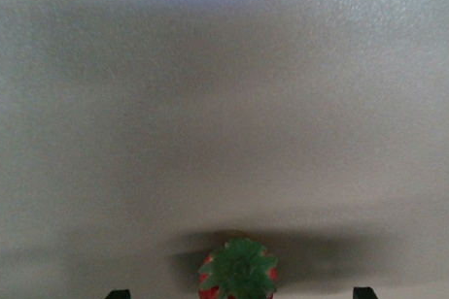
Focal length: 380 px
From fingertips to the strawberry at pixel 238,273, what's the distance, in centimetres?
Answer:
Estimated at 2.8cm.
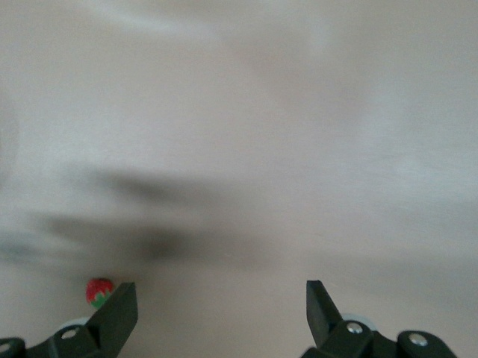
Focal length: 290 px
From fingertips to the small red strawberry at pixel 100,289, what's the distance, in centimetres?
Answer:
Estimated at 25.2cm.
